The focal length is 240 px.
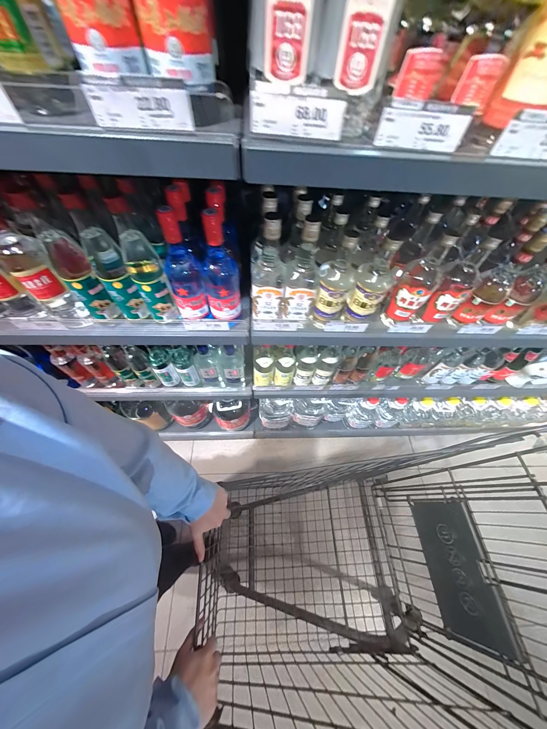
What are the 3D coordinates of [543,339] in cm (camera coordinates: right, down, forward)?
(69.4, -6.4, 61.5)

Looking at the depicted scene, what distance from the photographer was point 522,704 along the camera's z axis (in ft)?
1.393

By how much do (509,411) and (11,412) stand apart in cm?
152.0

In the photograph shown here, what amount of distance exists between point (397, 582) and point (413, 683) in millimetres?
186

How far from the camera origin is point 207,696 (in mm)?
383

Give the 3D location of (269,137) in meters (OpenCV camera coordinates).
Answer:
(-0.004, -0.260, 0.273)

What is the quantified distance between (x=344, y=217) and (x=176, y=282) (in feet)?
1.159

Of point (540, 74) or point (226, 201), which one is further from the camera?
point (226, 201)

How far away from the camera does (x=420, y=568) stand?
0.620m

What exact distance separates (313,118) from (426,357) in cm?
75.6

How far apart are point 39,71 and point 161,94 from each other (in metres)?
0.139

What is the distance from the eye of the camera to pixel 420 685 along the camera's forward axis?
0.496 meters

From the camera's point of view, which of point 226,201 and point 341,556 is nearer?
point 226,201

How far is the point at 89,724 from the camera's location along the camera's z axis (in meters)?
0.160

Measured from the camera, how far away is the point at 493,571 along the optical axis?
0.486 meters

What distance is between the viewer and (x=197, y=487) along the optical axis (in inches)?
18.68

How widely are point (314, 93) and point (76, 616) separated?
0.501 metres

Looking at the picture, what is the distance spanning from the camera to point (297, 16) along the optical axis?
0.223 m

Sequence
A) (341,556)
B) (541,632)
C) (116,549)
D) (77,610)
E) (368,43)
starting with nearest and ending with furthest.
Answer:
(77,610) < (116,549) < (368,43) < (541,632) < (341,556)

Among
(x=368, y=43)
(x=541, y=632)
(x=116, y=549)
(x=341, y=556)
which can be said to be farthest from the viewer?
(x=341, y=556)

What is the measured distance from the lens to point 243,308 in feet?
2.011

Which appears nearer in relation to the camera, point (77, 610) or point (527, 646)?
point (77, 610)

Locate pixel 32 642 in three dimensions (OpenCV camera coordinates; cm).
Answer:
(-14.5, 16.7, 14.3)
